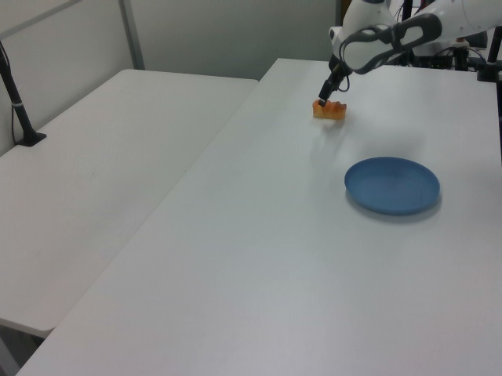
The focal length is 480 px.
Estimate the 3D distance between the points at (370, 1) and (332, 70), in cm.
23.0
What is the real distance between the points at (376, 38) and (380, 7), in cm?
12.6
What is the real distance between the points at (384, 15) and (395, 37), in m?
0.14
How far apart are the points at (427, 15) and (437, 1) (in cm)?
3.8
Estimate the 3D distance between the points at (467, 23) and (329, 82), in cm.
43.2
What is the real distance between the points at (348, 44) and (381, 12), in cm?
12.1
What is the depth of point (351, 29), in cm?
123.9
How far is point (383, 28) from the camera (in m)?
1.18
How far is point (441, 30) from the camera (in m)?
1.02
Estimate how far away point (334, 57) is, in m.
1.34
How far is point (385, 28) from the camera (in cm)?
118.1
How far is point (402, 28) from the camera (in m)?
1.06
